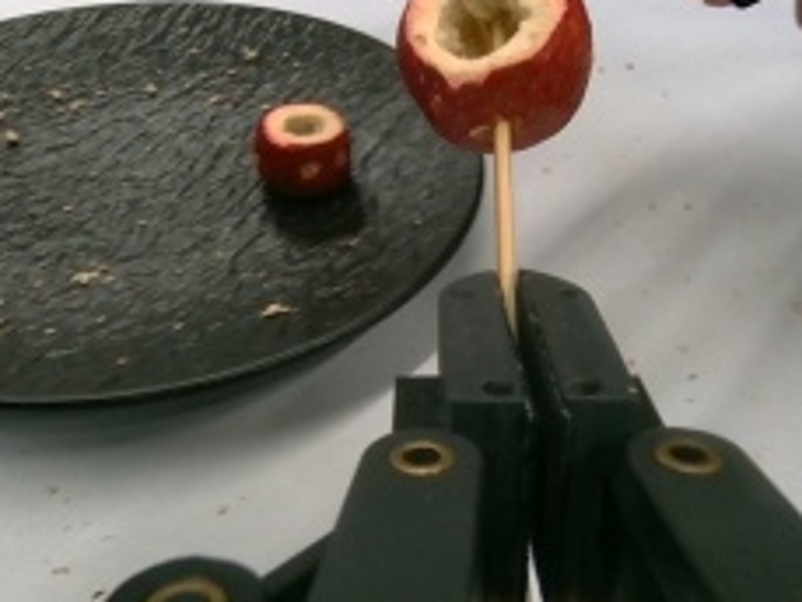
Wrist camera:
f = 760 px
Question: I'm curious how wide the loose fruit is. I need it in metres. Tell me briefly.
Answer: It measures about 0.027 m.

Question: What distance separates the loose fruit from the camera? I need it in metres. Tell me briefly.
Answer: Around 0.227 m.

